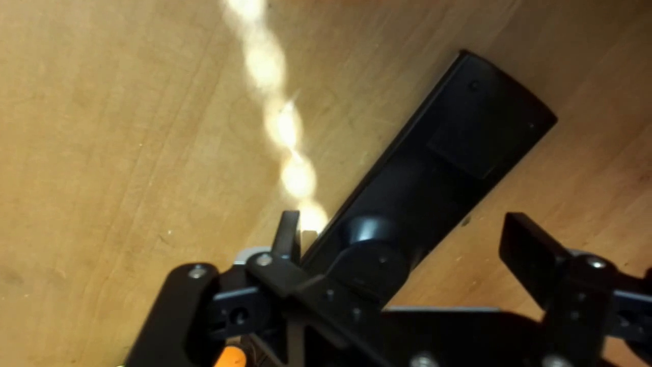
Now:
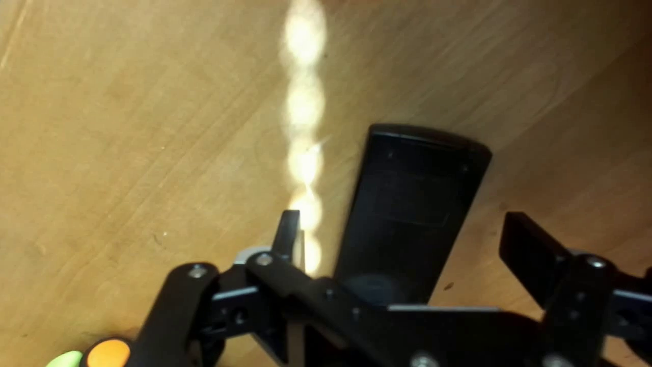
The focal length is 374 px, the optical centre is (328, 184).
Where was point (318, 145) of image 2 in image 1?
[289, 102]
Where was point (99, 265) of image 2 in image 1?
[119, 278]
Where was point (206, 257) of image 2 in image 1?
[215, 246]
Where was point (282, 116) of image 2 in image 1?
[245, 82]
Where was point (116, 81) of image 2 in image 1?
[77, 88]
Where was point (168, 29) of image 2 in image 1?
[109, 20]
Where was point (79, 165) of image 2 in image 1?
[69, 182]
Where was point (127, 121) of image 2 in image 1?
[99, 126]
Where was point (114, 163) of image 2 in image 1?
[101, 172]
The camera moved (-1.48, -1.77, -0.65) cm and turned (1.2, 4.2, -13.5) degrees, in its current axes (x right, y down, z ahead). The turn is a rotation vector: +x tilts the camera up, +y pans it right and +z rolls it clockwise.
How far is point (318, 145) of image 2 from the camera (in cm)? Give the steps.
Match in image 1: (289, 102)
Lens distortion: small
With the camera's turn undone = (289, 102) rotated by (-1.2, -4.2, 13.5) degrees = (281, 99)
Shift in y = 99 - 145 = -46 px
Pixels from centre = 99 - 184 = -85 px
Depth = (focal length · move down - pixels from centre · move ahead) / shift = (374 · (-1.77) - (-85) · (-0.65)) / (-46) = (-661.98 - 55.25) / (-46) = -717.23 / (-46) = 15.6 cm
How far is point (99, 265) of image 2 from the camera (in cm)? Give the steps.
Match in image 1: (119, 278)
Lens distortion: small
With the camera's turn undone = (119, 278) rotated by (-1.2, -4.2, 13.5) degrees = (62, 233)
Shift in x = 62 - 99 = -37 px
Pixels from centre = 62 - 328 = -266 px
Depth = (focal length · move right - pixels from centre · move ahead) / shift = (374 · (-1.48) - (-266) · (-0.65)) / (-37) = (-553.52 - 172.9) / (-37) = -726.42 / (-37) = 19.6 cm
